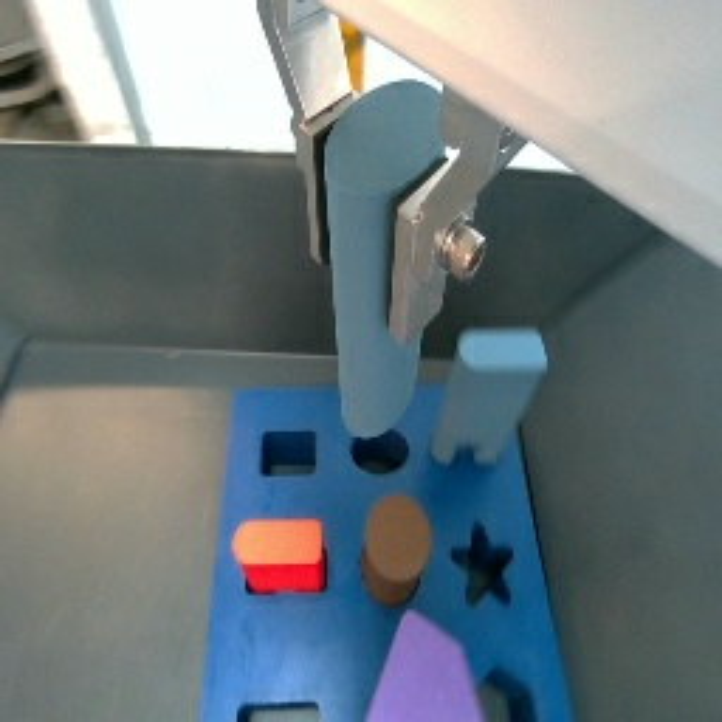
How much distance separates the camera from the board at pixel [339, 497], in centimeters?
32.8
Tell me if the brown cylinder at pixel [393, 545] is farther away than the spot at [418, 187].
Yes
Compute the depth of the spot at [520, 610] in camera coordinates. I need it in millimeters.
297
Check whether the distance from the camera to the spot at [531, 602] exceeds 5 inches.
Yes
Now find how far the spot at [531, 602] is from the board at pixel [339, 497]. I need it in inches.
5.7
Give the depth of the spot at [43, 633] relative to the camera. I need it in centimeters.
32.8
